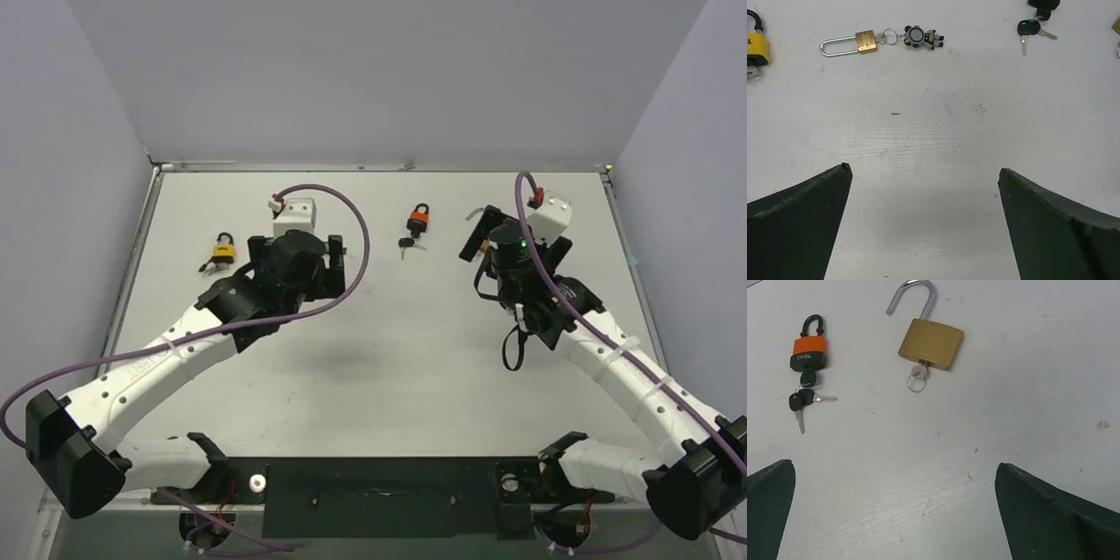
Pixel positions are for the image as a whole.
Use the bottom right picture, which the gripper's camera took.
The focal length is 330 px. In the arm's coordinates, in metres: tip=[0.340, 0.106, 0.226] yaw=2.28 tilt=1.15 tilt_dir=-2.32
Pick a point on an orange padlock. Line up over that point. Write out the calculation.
Orange padlock: pixel (809, 349)
Spot straight below the gripper: (950, 496)
Gap right in the image ≈ -0.170 m
Gap up in the image ≈ 0.188 m
Image right, in the arm's axes = (cos(yaw), sin(yaw)) = (cos(2.28), sin(2.28)) = (-0.651, 0.759)
Image up, in the arm's axes = (-sin(yaw), cos(yaw)) = (-0.759, -0.651)
Move = gap right × image right + gap up × image up = -0.170 × (-0.651, 0.759) + 0.188 × (-0.759, -0.651) = (-0.032, -0.251) m
New position = tip + move = (0.340, 0.106) + (-0.032, -0.251) = (0.308, -0.145) m
Length of the move = √((-0.032)² + (-0.251)²) = 0.253 m
Lined up already (within 0.02 m)? 0.253 ≥ 0.02, so no
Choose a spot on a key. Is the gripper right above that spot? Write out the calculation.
Key: pixel (916, 380)
Spot straight below the gripper: (950, 496)
Gap right in the image ≈ -0.035 m
Gap up in the image ≈ 0.139 m
Image right, in the arm's axes = (cos(yaw), sin(yaw)) = (cos(2.28), sin(2.28)) = (-0.651, 0.759)
Image up, in the arm's axes = (-sin(yaw), cos(yaw)) = (-0.759, -0.651)
Move = gap right × image right + gap up × image up = -0.035 × (-0.651, 0.759) + 0.139 × (-0.759, -0.651) = (-0.083, -0.117) m
New position = tip + move = (0.340, 0.106) + (-0.083, -0.117) = (0.257, -0.011) m
Length of the move = √((-0.083)² + (-0.117)²) = 0.143 m
Lined up (within 0.02 m)? 0.143 ≥ 0.02, so no
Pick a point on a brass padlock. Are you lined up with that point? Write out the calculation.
Brass padlock: pixel (929, 341)
Spot straight below the gripper: (950, 496)
Gap right in the image ≈ -0.014 m
Gap up in the image ≈ 0.180 m
Image right, in the arm's axes = (cos(yaw), sin(yaw)) = (cos(2.28), sin(2.28)) = (-0.651, 0.759)
Image up, in the arm's axes = (-sin(yaw), cos(yaw)) = (-0.759, -0.651)
Move = gap right × image right + gap up × image up = -0.014 × (-0.651, 0.759) + 0.180 × (-0.759, -0.651) = (-0.128, -0.128) m
New position = tip + move = (0.340, 0.106) + (-0.128, -0.128) = (0.212, -0.022) m
Length of the move = √((-0.128)² + (-0.128)²) = 0.181 m
Lined up (within 0.02 m)? 0.181 ≥ 0.02, so no
